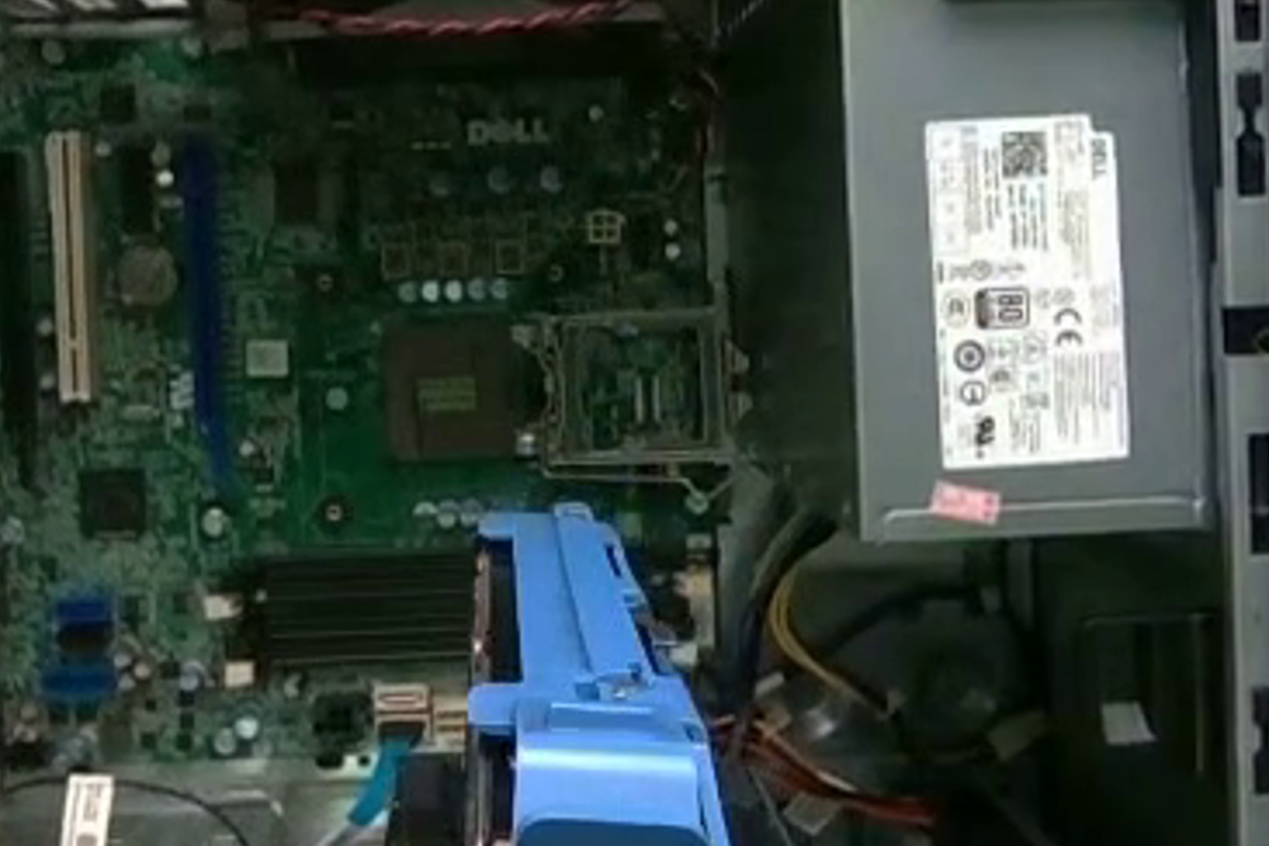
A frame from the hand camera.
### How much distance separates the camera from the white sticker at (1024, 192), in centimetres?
30.5 cm

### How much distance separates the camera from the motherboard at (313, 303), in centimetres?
44.5 cm

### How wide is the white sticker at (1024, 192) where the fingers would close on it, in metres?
0.042 m

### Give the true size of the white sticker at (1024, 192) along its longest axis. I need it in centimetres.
7.8 cm

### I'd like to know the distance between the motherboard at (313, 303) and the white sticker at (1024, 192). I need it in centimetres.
22.7 cm

